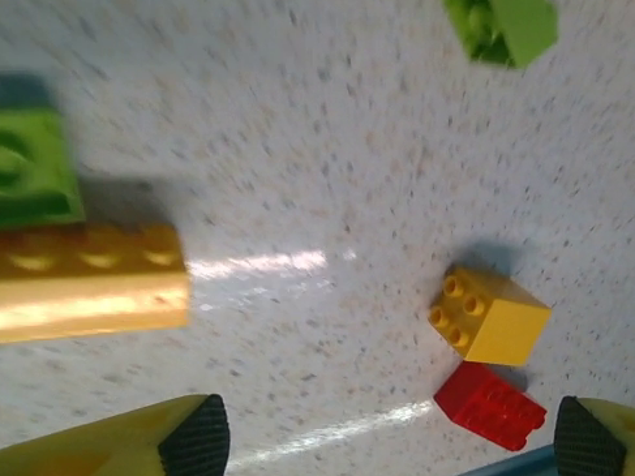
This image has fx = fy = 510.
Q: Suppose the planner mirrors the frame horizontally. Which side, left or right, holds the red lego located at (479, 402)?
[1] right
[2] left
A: 2
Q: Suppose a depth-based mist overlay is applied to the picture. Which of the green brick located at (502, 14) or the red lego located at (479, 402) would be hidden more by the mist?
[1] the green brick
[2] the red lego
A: 2
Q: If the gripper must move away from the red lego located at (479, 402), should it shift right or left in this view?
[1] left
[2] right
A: 1
